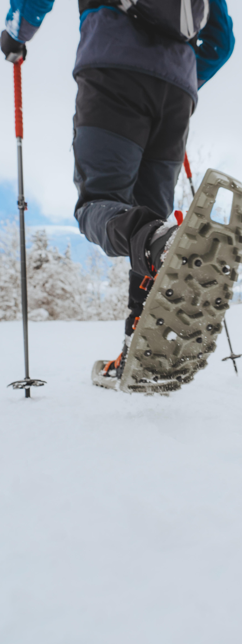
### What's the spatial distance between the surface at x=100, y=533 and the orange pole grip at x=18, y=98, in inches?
around 55.2 in

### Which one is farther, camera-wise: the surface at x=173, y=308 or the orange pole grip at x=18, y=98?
the orange pole grip at x=18, y=98

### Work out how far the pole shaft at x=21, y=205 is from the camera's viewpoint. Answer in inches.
around 51.4 in

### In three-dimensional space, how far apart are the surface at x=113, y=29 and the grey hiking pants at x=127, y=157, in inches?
around 13.4 in

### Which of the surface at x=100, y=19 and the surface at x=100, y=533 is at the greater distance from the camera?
the surface at x=100, y=19

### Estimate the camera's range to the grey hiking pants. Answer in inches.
around 40.8 in

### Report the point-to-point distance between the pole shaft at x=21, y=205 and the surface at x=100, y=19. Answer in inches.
around 22.6 in

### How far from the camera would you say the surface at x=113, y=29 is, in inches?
around 40.4 in

